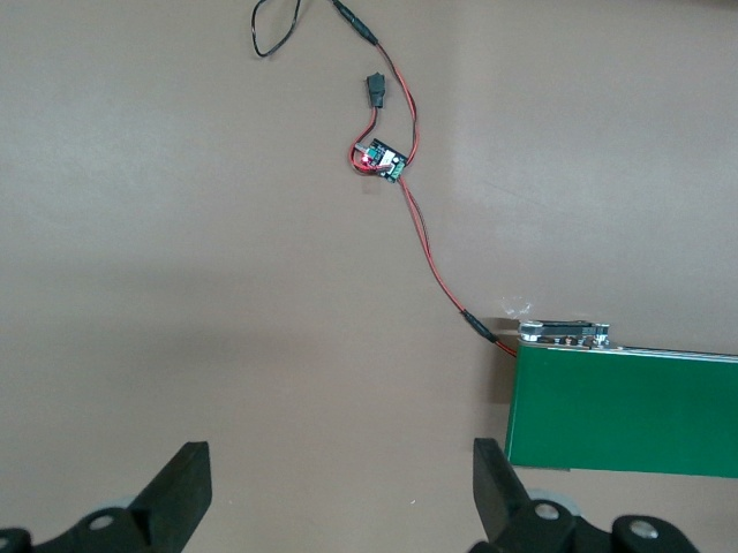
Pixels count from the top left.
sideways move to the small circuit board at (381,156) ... Right: 2.0 centimeters
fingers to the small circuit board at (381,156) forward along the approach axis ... 39.7 centimeters
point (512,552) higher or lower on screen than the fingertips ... Lower
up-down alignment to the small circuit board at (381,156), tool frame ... Up: 18.1 centimeters
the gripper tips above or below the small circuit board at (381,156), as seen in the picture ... Below
